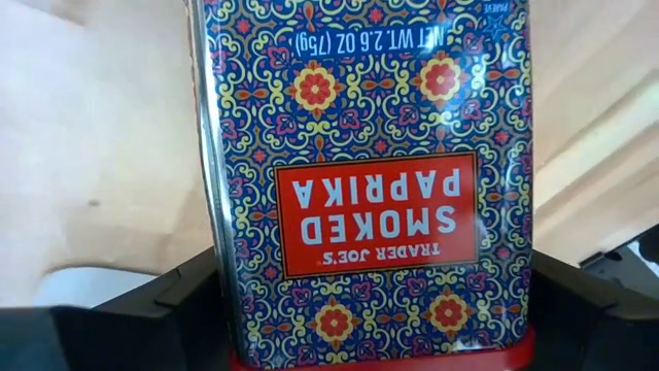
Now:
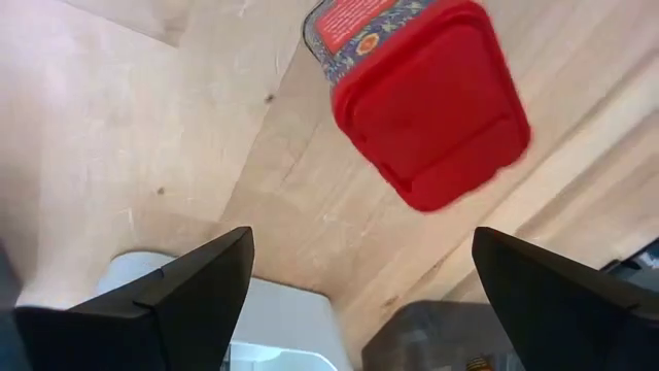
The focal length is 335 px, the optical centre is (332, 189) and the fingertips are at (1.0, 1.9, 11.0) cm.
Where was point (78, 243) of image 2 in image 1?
[10, 265]
